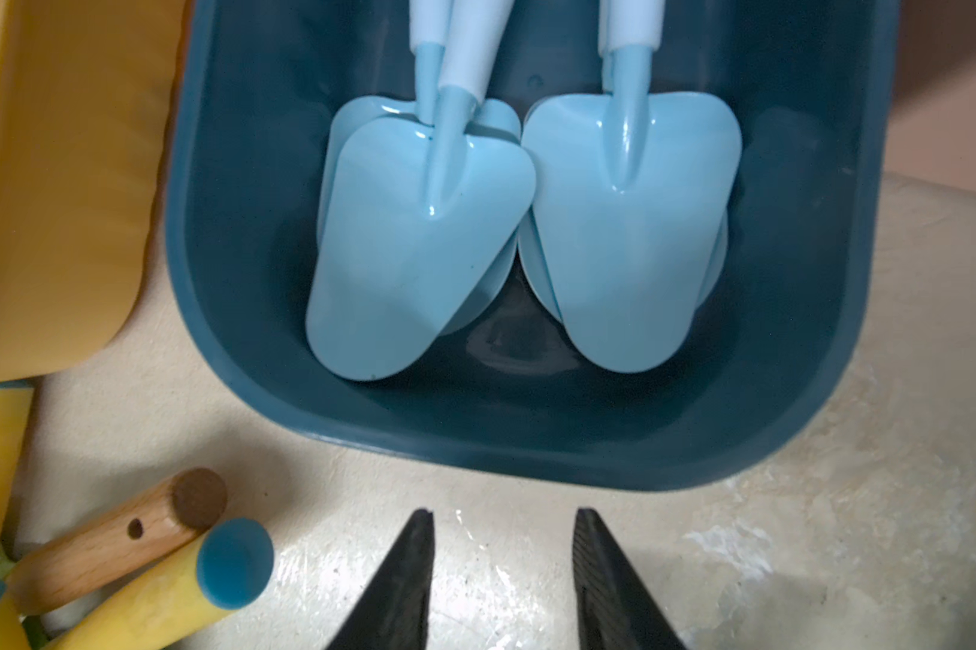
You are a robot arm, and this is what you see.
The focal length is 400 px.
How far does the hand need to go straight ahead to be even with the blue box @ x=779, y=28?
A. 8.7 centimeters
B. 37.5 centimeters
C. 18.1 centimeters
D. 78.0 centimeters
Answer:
A
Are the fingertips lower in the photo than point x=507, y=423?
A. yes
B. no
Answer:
A
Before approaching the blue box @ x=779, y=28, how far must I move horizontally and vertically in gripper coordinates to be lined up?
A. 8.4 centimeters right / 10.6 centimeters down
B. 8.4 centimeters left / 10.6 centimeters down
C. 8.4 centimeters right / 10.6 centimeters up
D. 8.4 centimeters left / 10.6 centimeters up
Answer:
C
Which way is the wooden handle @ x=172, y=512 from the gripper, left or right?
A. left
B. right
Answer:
A
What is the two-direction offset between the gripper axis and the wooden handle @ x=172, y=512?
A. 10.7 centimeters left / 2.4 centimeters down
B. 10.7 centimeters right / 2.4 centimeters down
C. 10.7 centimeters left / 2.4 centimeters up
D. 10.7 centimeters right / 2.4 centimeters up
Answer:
A
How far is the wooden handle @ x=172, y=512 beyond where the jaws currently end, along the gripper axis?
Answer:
2.6 centimeters
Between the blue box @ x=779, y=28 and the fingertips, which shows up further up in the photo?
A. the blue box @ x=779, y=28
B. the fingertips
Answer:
A
